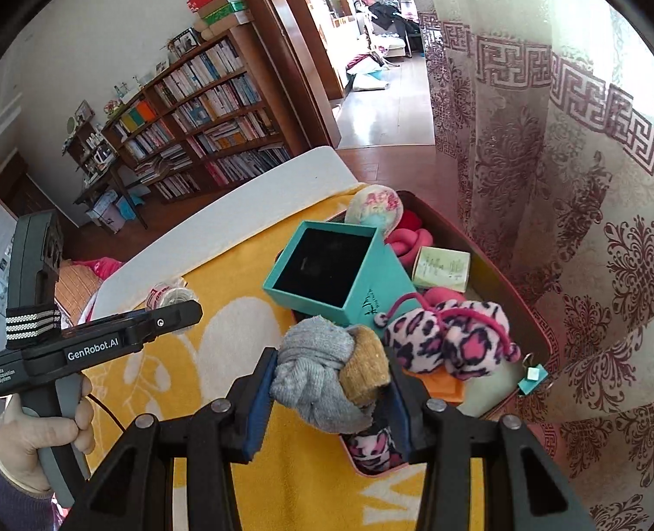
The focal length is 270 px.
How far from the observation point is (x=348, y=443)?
0.519ft

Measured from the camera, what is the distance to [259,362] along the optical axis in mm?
100

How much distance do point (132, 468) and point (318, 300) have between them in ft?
0.572

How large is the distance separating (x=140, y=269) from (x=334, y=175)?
1.608 feet

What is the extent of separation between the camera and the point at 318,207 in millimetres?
402

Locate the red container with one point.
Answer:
(498, 268)

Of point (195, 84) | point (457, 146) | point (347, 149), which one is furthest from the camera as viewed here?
point (347, 149)

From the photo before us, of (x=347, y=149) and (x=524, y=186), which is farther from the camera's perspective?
(x=347, y=149)

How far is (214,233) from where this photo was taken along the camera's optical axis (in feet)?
1.582

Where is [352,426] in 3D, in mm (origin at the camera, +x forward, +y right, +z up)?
(97, 11, -67)

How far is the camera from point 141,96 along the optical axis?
4.209ft

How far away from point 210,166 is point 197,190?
34.9 centimetres

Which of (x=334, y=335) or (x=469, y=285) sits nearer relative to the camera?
(x=334, y=335)

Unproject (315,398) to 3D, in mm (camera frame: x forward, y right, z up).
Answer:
(93, -4, -50)

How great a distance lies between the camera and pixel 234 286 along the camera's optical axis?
14.62 inches

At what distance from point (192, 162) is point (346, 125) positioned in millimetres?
1241

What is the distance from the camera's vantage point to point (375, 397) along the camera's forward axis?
9.4 cm

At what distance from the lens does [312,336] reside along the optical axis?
0.105 meters
